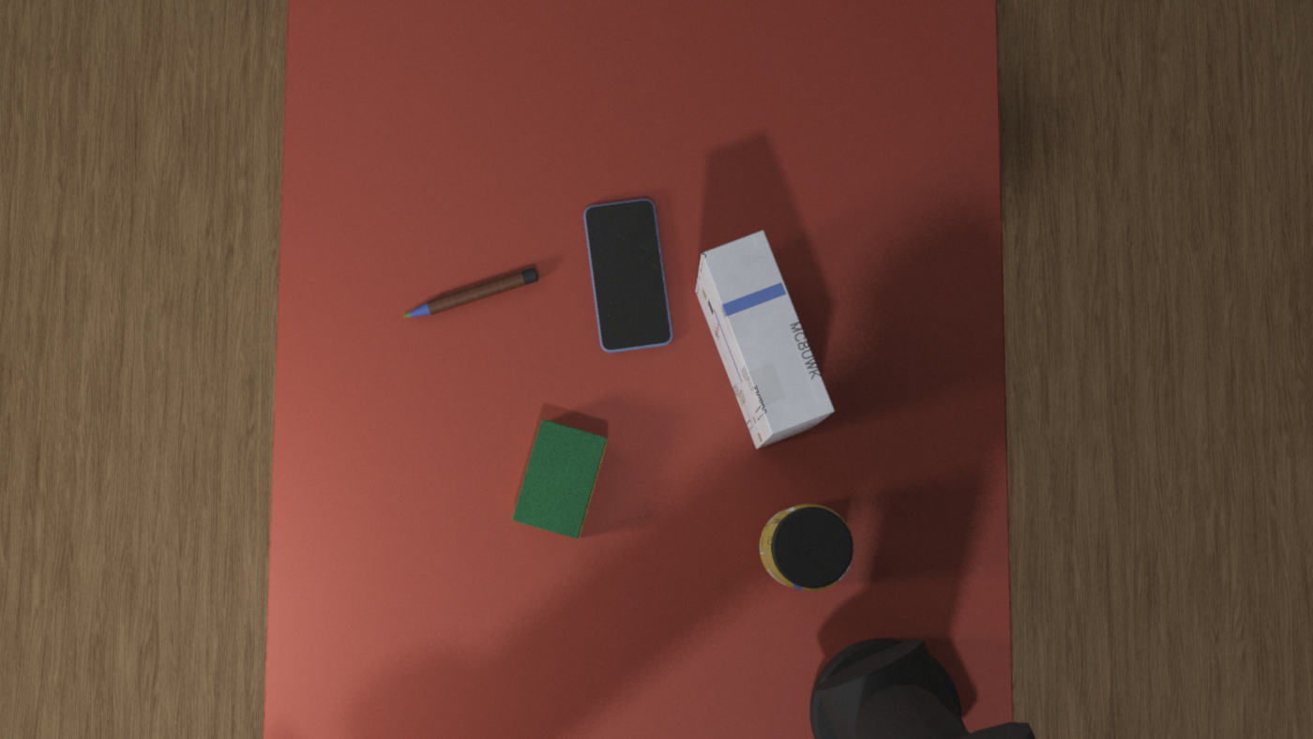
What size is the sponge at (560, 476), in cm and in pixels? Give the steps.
Physical span: about 9.8 cm
Endpoints: (545, 529), (574, 429)
Span in pixels = sqrt((574 - 545)^2 + (529 - 429)^2) = 104 px
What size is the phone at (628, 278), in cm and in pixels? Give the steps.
Physical span: about 14.6 cm
Endpoints: (618, 201), (637, 348)
Span in pixels = sqrt((637 - 618)^2 + (348 - 201)^2) = 148 px
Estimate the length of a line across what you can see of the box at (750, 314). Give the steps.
Physical span: about 17.1 cm
Endpoints: (724, 245), (796, 433)
Span in pixels = sqrt((796 - 724)^2 + (433 - 245)^2) = 201 px
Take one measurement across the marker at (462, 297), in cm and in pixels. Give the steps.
Physical span: about 13.4 cm
Endpoints: (404, 316), (535, 274)
Span in pixels = sqrt((535 - 404)^2 + (316 - 274)^2) = 138 px
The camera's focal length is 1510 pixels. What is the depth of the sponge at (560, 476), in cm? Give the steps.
Distance from the camera = focal length * physical span / span in pixels = 1510 * 9.8 / 104 = 142.3 cm
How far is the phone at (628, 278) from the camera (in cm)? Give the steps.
Distance from the camera = focal length * physical span / span in pixels = 1510 * 14.6 / 148 = 149.0 cm
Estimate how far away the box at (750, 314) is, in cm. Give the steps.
Distance from the camera = focal length * physical span / span in pixels = 1510 * 17.1 / 201 = 128.5 cm
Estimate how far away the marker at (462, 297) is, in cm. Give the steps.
Distance from the camera = focal length * physical span / span in pixels = 1510 * 13.4 / 138 = 146.6 cm
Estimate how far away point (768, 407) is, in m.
1.268
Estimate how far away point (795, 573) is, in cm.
132.3
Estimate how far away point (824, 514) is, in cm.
132.9
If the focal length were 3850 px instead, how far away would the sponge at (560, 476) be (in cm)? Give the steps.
Distance from the camera = focal length * physical span / span in pixels = 3850 * 9.8 / 104 = 362.8 cm
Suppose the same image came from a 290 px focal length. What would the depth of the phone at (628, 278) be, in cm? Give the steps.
Distance from the camera = focal length * physical span / span in pixels = 290 * 14.6 / 148 = 28.6 cm
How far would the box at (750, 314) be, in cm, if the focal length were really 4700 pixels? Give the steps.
Distance from the camera = focal length * physical span / span in pixels = 4700 * 17.1 / 201 = 399.9 cm
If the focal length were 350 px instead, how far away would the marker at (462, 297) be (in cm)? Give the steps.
Distance from the camera = focal length * physical span / span in pixels = 350 * 13.4 / 138 = 34.0 cm
